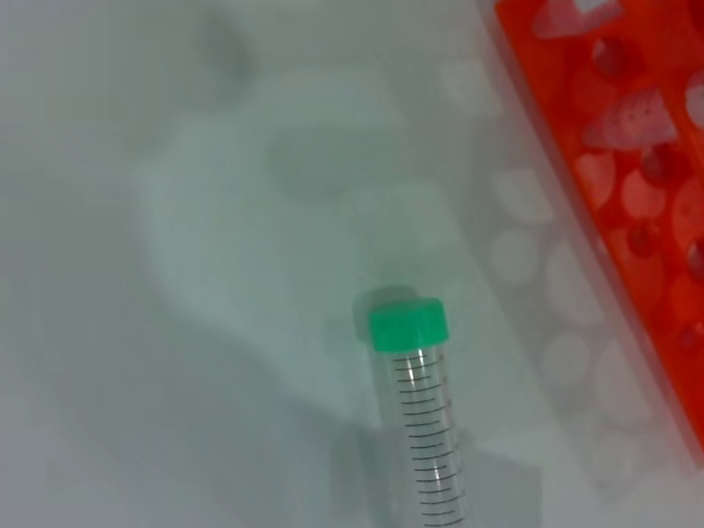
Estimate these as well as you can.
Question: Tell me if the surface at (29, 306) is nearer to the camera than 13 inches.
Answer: yes

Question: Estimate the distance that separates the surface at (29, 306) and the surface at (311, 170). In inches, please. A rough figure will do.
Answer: 3 inches

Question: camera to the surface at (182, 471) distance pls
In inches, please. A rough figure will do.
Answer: 8 inches

